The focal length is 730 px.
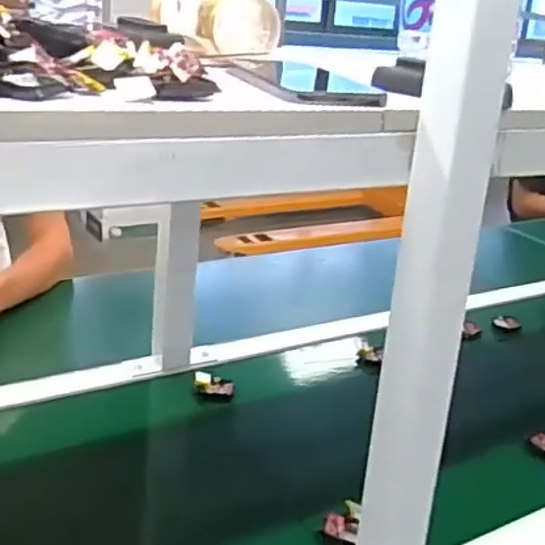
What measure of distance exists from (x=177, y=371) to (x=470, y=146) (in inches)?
22.43

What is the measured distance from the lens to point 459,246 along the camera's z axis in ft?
1.666

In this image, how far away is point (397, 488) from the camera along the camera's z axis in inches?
23.09

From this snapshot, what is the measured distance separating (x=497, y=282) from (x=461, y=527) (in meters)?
1.146

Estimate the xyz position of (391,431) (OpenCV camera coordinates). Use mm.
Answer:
(92, 120, 575)

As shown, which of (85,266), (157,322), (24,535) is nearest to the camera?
(157,322)

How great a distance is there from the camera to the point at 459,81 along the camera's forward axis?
0.464m

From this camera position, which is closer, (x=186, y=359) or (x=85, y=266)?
(x=186, y=359)

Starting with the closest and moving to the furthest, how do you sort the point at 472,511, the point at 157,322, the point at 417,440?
the point at 417,440, the point at 472,511, the point at 157,322

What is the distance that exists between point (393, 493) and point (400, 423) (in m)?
0.059

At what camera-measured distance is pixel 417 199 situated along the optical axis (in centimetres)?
51.0

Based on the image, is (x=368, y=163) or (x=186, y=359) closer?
(x=368, y=163)

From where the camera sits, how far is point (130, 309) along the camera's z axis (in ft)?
4.647

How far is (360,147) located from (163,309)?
48.3 centimetres

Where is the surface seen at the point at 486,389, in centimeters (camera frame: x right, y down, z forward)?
(33.6, 18.0, 115.5)

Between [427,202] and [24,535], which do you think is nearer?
[427,202]

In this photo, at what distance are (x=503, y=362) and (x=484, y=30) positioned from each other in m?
0.772

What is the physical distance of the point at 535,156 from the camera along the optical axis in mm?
1968

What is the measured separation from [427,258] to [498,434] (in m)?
0.757

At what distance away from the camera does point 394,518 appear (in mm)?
593

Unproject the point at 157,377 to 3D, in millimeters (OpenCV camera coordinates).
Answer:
(-144, 131, 954)

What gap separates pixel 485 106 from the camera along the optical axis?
470 mm

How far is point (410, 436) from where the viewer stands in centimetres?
57.2
